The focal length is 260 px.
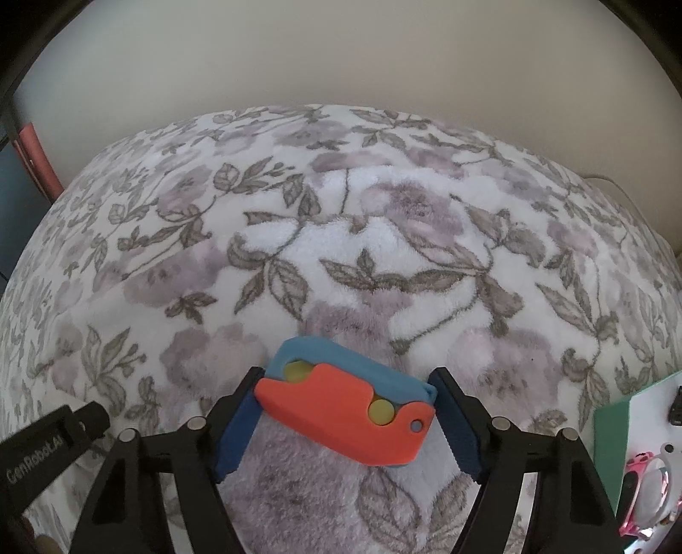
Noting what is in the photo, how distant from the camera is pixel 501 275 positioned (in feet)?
0.470

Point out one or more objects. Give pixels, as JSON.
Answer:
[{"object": "pale wall", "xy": [341, 64]}, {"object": "green-edged white board", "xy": [640, 409]}]

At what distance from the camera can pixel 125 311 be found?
13.1 cm

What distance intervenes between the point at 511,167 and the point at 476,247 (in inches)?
5.71

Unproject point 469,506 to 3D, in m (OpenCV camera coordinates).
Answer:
(0.059, 0.099, 0.086)

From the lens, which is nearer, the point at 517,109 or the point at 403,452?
the point at 403,452

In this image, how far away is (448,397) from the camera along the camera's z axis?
9.0 centimetres

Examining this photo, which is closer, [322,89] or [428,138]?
[428,138]

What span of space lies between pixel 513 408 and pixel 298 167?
0.751ft

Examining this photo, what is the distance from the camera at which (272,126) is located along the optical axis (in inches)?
9.66

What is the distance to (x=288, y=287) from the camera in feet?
0.469

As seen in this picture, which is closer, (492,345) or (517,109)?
(492,345)

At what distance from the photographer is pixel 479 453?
6.1 centimetres

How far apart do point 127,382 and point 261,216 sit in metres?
0.145

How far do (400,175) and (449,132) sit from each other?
12.8 cm

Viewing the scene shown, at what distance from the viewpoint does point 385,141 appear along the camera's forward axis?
8.58 inches

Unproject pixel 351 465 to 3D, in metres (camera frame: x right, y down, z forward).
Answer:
(0.003, 0.073, 0.100)

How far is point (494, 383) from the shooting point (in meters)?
0.115
